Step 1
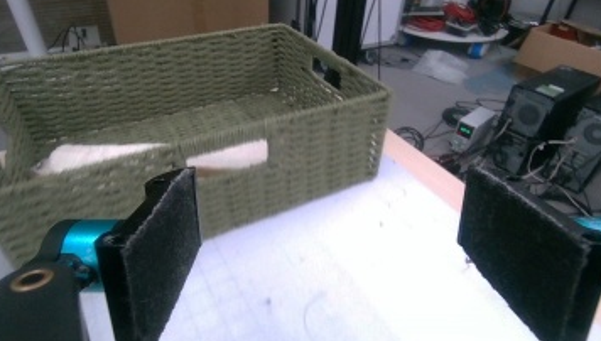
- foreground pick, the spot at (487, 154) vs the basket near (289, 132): basket near (289, 132)
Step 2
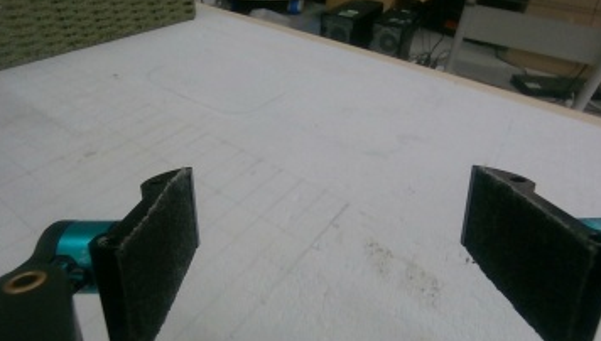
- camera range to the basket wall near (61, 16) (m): 0.41
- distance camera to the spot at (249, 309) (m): 0.19
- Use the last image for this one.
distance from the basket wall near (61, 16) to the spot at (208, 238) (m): 0.36
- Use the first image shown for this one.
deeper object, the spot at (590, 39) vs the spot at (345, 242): spot at (590, 39)
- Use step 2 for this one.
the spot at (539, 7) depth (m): 1.99
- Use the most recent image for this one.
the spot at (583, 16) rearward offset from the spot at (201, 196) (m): 1.54
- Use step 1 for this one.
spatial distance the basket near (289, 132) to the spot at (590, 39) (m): 2.72
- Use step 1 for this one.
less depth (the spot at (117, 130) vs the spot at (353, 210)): spot at (353, 210)
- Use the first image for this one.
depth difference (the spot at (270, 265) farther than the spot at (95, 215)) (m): 0.06
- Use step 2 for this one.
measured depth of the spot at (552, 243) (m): 0.07
